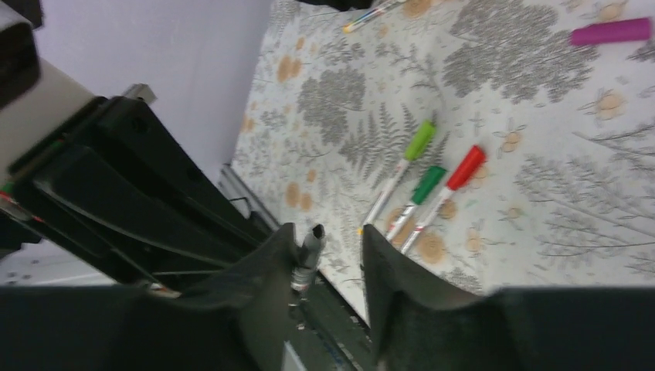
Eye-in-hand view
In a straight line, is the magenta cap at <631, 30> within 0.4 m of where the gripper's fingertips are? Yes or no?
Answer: Yes
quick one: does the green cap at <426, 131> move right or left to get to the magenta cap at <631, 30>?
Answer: Right
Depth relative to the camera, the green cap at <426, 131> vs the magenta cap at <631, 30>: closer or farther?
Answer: Farther
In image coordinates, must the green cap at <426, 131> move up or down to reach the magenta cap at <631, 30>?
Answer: Up
